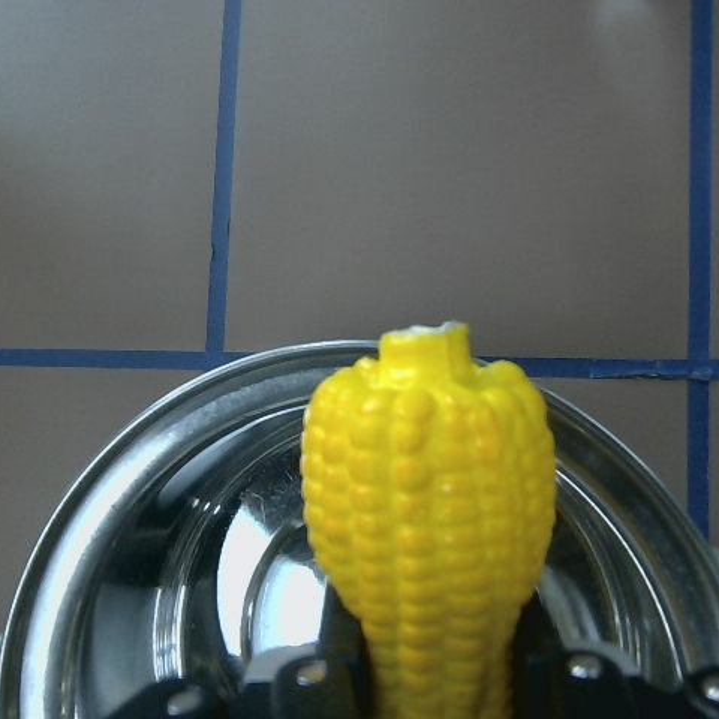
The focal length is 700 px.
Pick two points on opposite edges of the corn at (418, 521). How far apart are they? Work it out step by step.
Physical span ~ 5.0 cm
Edges: (306, 521), (553, 521)
Span in pixels = 553 - 306 = 247 px
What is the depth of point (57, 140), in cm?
39.4
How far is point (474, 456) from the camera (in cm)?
12.9
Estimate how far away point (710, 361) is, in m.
0.332
